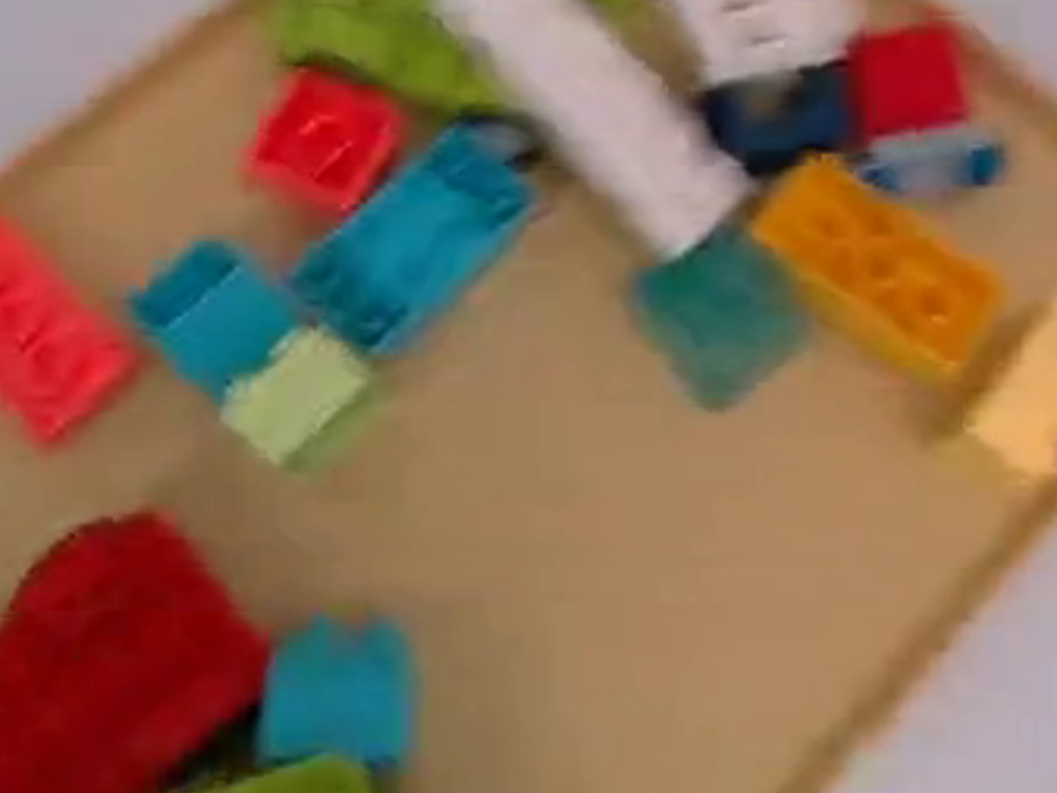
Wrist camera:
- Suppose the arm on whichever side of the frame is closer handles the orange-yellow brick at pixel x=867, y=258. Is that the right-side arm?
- Yes.
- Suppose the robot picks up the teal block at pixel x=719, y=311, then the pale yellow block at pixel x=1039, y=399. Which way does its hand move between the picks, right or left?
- Right.
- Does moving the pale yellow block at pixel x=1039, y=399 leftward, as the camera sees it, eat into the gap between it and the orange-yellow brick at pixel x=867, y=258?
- Yes.
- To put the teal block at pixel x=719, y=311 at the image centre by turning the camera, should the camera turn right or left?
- Right.
